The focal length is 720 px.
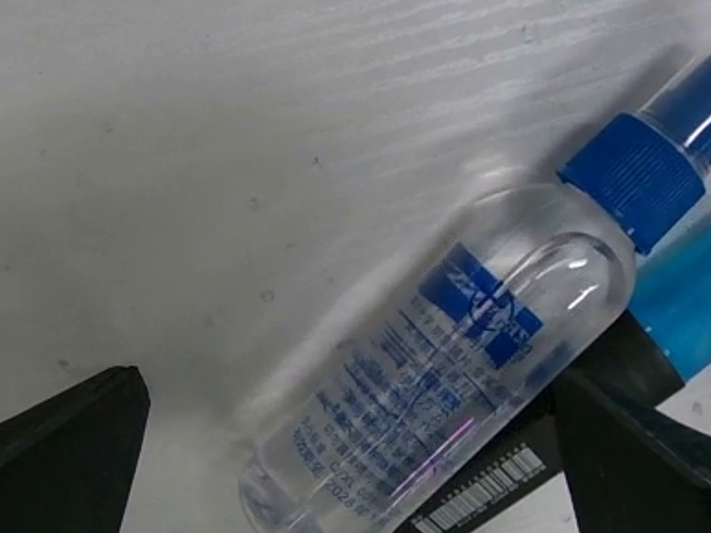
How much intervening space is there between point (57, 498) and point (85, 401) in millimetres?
18

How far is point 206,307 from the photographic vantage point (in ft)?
0.485

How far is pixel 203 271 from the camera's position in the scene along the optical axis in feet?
0.475

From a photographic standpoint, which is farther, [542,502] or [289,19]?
[542,502]

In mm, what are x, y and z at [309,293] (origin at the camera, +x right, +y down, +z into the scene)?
(-9, 6, 150)

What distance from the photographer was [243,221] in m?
0.142

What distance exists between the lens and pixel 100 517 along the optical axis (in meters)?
0.124

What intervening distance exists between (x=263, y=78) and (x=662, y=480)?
0.094 meters

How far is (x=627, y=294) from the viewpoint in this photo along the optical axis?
0.137 meters

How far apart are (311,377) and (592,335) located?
0.196ft

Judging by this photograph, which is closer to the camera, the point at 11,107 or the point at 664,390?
the point at 11,107

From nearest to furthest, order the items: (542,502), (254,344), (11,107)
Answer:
(11,107) → (254,344) → (542,502)

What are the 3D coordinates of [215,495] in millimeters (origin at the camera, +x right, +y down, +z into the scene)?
(-32, 53, 165)

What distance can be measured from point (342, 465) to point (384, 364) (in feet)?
0.071

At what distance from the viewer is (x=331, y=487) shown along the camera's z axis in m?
0.141

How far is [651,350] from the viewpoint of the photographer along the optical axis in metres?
0.148

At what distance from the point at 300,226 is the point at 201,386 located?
0.136 feet

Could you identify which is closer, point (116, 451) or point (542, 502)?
point (116, 451)

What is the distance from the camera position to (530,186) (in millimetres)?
147

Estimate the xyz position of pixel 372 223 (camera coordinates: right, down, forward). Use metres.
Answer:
(0.003, -0.009, 0.146)

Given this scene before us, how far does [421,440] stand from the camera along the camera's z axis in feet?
0.452

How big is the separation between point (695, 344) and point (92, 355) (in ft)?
0.414

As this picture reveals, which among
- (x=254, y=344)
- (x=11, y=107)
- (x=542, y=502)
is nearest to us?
(x=11, y=107)
